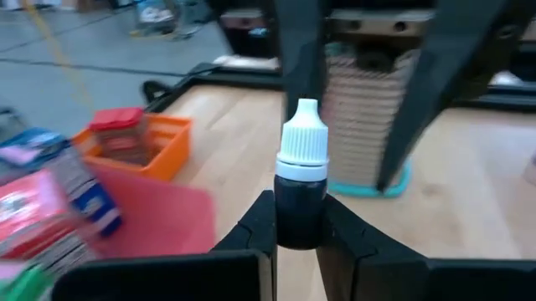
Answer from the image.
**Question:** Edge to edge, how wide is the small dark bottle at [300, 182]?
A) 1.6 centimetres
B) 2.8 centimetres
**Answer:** A)

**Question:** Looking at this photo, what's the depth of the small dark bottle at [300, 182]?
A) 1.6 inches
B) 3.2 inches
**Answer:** B)

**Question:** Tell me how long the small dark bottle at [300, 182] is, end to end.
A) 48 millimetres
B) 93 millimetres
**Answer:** A)

